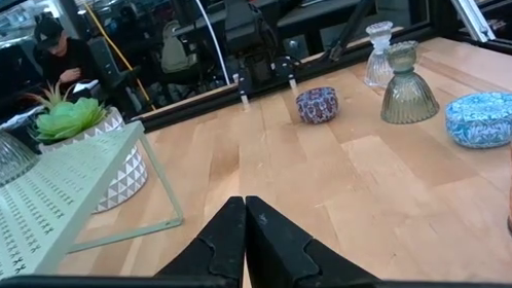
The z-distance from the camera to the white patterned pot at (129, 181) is 53.0cm.
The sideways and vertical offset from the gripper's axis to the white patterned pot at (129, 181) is 14.2cm left and 16.9cm down.
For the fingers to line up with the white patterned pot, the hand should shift 14.2cm left.
